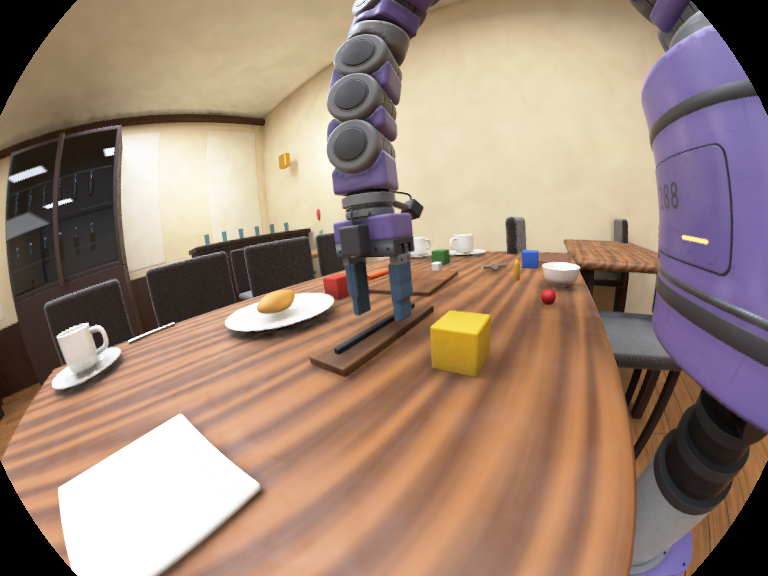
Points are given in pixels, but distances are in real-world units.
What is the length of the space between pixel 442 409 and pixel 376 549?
12.6cm

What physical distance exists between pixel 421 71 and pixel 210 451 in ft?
9.225

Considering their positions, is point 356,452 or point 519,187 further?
point 519,187

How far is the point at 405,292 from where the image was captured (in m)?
0.314

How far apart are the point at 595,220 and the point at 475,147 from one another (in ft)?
3.693

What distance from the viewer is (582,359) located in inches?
8.21

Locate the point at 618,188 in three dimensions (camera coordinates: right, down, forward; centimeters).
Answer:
(171.0, -72.6, 118.2)

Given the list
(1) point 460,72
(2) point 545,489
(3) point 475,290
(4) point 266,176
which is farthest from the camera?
(4) point 266,176

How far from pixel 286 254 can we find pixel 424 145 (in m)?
1.600

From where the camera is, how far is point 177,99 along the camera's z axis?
76.97 inches

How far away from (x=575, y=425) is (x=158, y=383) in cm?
46.6

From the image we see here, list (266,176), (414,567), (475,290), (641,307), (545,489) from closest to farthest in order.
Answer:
(414,567), (545,489), (475,290), (641,307), (266,176)

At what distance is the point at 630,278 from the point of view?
127.4 cm

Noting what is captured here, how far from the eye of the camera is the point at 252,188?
3.606 meters

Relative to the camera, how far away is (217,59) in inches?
62.71

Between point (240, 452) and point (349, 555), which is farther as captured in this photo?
point (240, 452)

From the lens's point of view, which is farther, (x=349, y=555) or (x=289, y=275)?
(x=289, y=275)

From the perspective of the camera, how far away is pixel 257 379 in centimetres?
25.8

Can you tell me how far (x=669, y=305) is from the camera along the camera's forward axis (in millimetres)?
123

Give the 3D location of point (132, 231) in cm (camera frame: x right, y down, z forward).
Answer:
(-337.2, -75.8, 214.1)

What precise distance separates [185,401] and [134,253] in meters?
3.753

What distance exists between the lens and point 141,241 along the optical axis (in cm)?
227.3

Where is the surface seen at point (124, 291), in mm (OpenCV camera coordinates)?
(-2792, 38, 1704)
